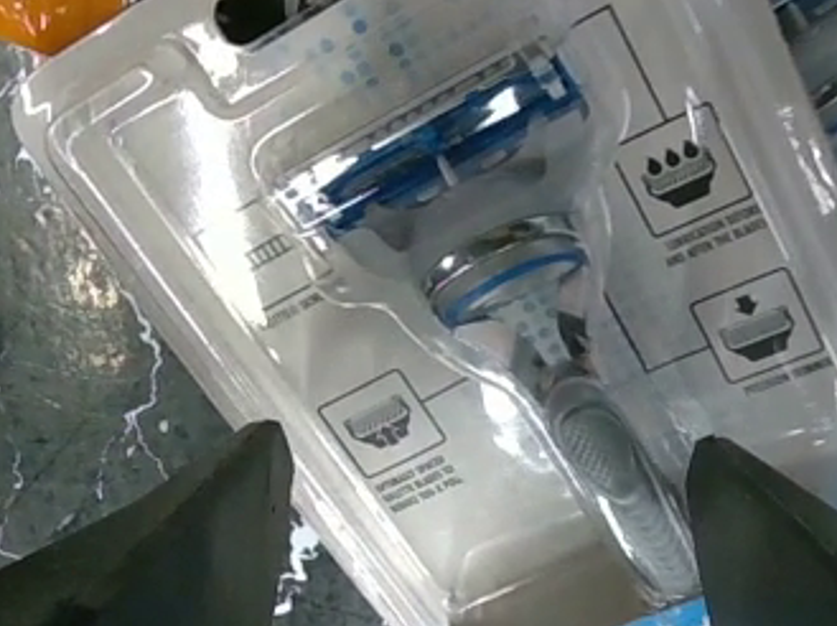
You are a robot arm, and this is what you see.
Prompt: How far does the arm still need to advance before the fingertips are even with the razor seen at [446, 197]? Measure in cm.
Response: 2.3

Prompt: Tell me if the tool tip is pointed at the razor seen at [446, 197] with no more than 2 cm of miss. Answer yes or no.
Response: no

